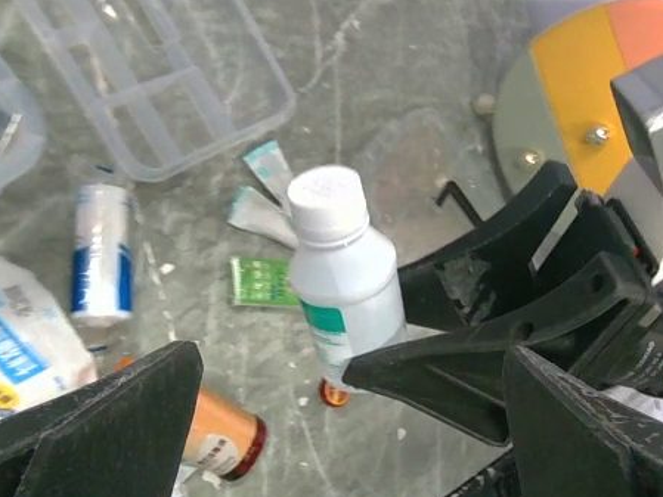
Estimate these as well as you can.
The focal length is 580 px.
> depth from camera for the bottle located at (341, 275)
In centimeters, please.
22.0 centimeters
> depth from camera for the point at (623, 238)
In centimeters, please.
21.7 centimeters
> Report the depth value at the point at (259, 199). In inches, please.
17.6 inches
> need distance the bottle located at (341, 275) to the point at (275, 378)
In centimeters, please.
23.1 centimeters
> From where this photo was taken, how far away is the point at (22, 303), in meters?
0.325 meters
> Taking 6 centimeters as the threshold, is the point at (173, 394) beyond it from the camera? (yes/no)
Yes
